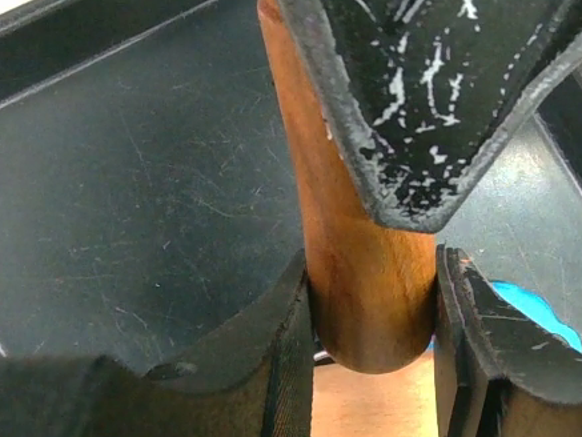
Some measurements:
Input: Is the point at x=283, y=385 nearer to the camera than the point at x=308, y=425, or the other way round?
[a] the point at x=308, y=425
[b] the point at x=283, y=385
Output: [b]
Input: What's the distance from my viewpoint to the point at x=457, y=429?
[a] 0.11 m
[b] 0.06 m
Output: [a]
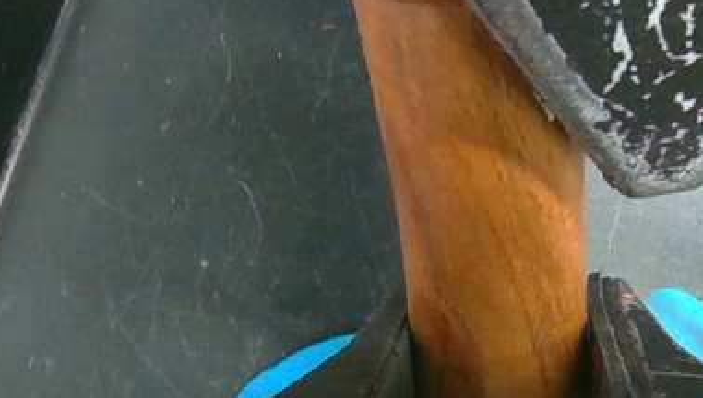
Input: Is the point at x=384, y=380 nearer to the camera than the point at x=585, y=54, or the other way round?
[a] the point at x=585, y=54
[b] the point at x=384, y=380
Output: [a]
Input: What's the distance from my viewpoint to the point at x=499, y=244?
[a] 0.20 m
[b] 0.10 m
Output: [b]
